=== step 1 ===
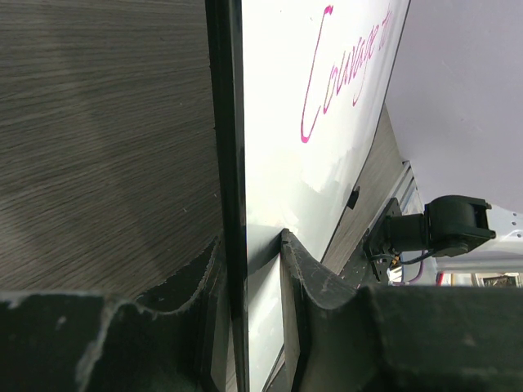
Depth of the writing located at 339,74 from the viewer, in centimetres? It's about 16.2 cm away.
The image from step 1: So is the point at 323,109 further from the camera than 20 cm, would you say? nope
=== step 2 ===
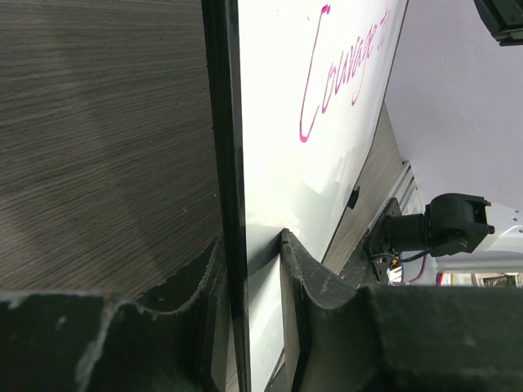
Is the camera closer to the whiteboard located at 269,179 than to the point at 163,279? yep
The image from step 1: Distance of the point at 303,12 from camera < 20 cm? yep
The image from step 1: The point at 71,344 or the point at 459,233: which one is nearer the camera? The point at 71,344 is nearer the lens.
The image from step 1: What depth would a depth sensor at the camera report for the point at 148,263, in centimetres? About 20.3 cm.
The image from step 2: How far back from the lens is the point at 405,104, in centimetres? Roughly 73.8 cm from the viewpoint.
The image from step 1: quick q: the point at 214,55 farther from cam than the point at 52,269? nope
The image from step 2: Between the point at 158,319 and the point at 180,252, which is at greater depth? The point at 180,252 is deeper.
